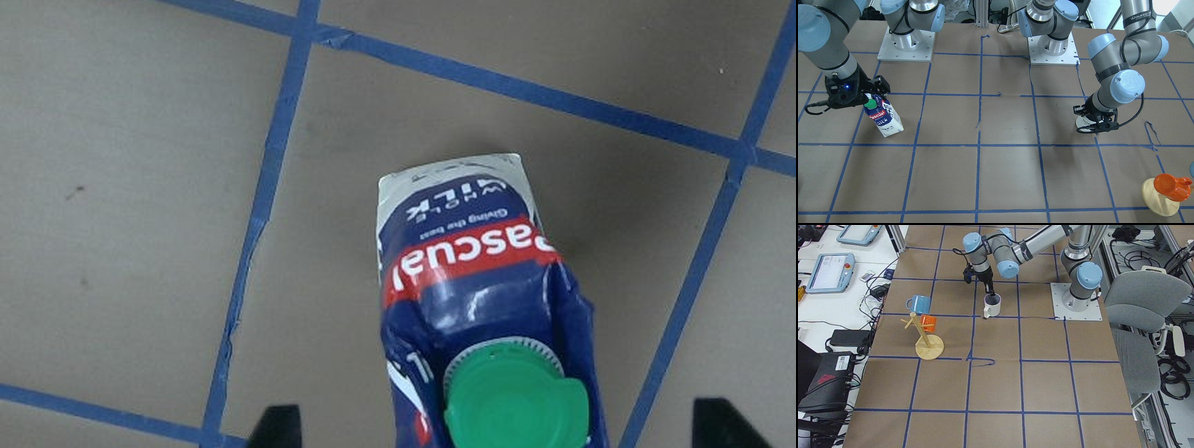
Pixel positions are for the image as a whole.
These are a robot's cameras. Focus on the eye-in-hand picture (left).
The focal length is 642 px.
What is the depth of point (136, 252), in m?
0.34
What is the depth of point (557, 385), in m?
0.16
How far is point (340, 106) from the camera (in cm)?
32.5
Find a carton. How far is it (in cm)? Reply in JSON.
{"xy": [470, 266], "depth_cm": 17.2}
